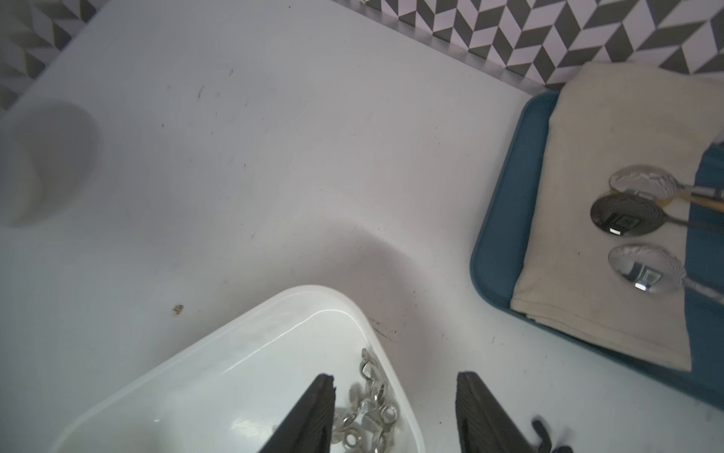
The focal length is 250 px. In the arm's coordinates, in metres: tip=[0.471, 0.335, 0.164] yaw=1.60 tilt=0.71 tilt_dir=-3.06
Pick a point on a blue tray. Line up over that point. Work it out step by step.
Blue tray: pixel (496, 263)
Where the gripper would land: (380, 333)
Gap right in the image ≈ 0.107 m
Gap up in the image ≈ 0.059 m
Image right, in the arm's axes = (cos(yaw), sin(yaw)) = (cos(1.60), sin(1.60)) = (-0.029, 1.000)
Image up, in the arm's axes = (-sin(yaw), cos(yaw)) = (-1.000, -0.029)
Move = gap right × image right + gap up × image up = 0.107 × (-0.029, 1.000) + 0.059 × (-1.000, -0.029) = (-0.062, 0.105) m
Target = tip + move = (0.471, 0.335) + (-0.062, 0.105) = (0.409, 0.440) m
Length of the move = √((-0.062)² + 0.105²) = 0.122 m
Lined up already (within 0.02 m)? 0.122 ≥ 0.02, so no
